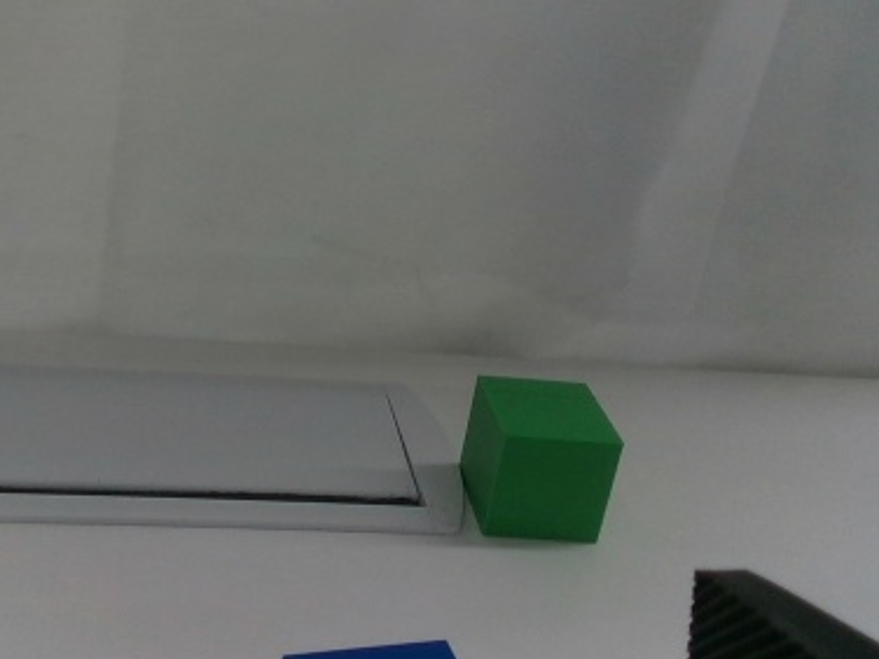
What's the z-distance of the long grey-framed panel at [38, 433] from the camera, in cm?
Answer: It's 46.4 cm away.
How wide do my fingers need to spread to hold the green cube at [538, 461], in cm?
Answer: My estimate is 6.4 cm.
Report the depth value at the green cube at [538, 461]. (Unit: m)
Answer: Approximately 0.425 m.
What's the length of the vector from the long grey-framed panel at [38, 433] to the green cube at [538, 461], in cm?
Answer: approx 21.4 cm
